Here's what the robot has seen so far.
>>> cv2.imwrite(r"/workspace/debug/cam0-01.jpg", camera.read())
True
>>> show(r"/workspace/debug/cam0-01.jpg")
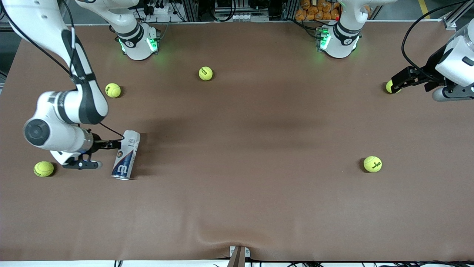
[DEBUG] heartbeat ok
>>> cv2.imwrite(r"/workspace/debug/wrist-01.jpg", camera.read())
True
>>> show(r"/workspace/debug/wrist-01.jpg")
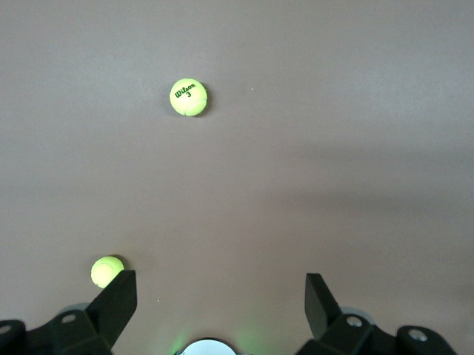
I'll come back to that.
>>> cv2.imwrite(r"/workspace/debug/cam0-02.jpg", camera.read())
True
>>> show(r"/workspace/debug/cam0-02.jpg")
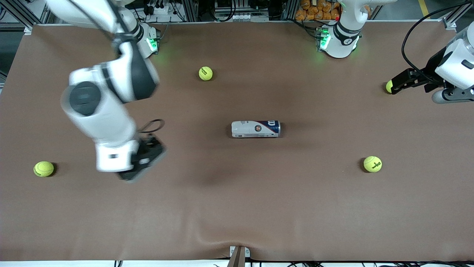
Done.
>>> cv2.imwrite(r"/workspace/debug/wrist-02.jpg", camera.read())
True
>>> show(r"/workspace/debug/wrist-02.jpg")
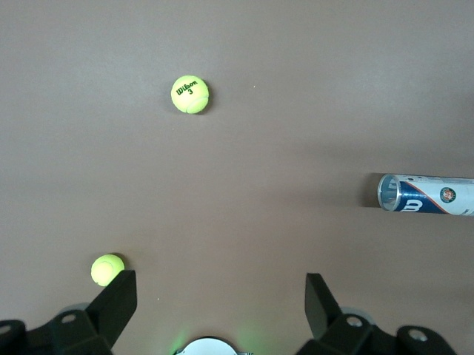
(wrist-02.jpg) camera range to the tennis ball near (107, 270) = 61.0 centimeters
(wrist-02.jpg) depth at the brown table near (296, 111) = 57.2 centimeters
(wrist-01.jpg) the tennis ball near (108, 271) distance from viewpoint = 61.5 centimeters
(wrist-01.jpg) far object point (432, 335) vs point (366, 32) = point (366, 32)
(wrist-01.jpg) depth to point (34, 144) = 60.8 centimeters
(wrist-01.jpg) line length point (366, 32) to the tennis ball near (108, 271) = 71.3 centimeters
